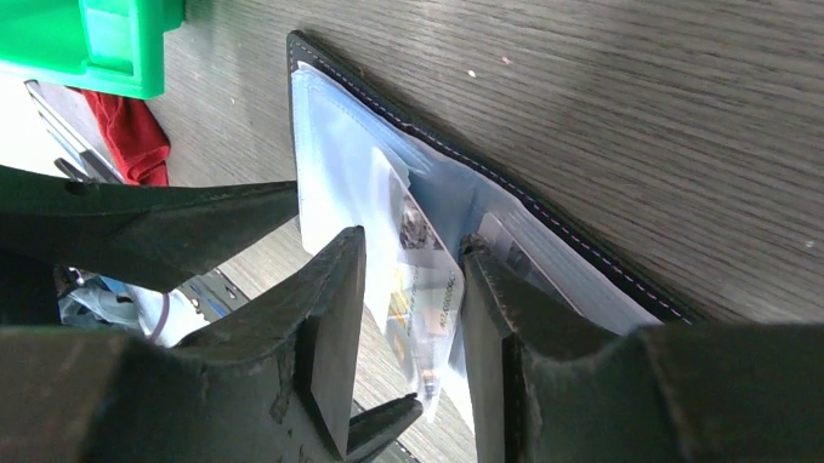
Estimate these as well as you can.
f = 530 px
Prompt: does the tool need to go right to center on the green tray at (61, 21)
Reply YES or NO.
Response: NO

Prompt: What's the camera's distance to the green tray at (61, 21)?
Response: 22.4 centimetres

